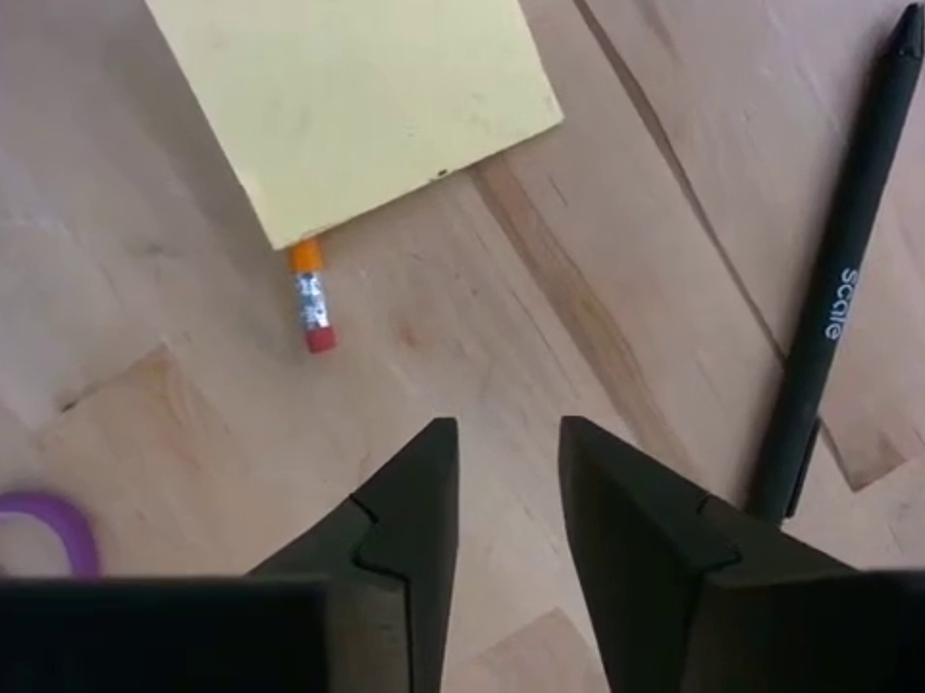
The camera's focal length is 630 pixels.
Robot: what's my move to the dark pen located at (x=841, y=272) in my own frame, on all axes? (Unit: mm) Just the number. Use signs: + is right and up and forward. [+84, +18, +57]
